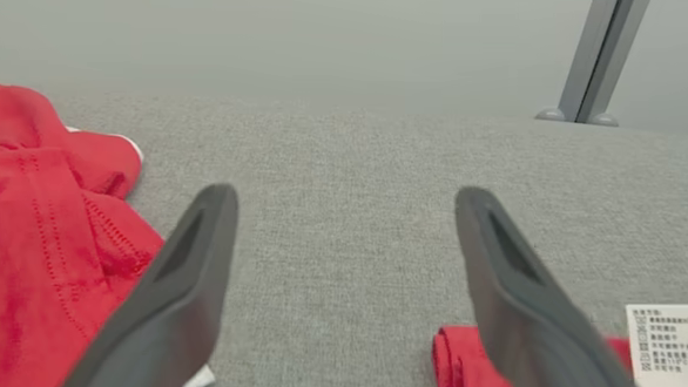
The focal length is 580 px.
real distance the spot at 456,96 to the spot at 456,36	80 millimetres
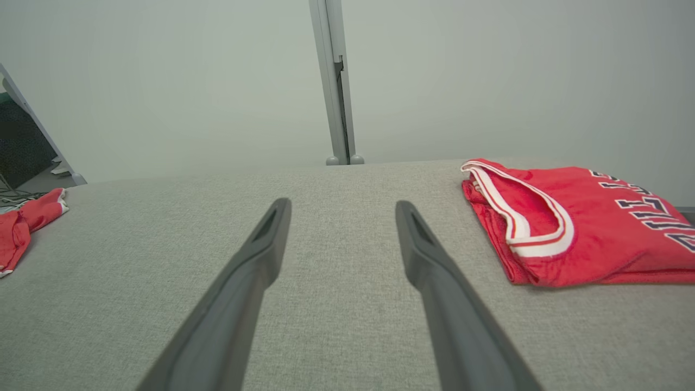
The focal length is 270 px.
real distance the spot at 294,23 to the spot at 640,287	701 millimetres
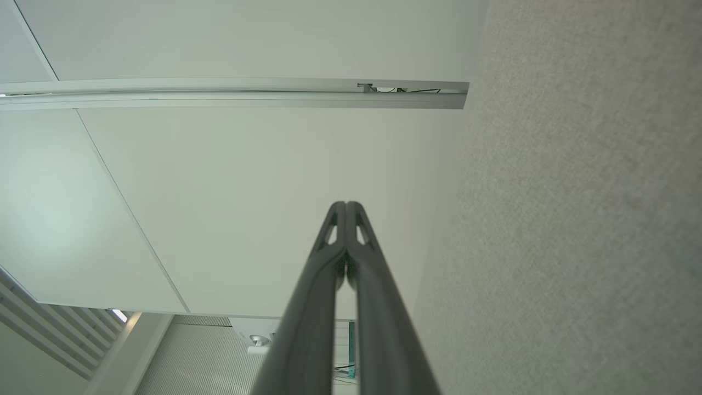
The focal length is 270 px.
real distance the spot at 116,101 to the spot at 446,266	842 millimetres
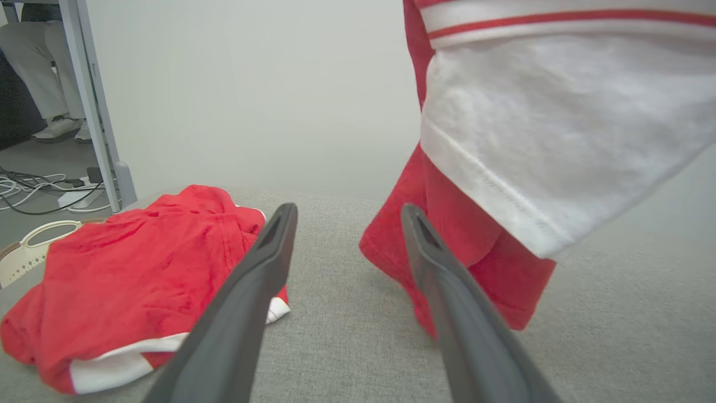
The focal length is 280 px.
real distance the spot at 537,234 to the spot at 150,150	941 millimetres
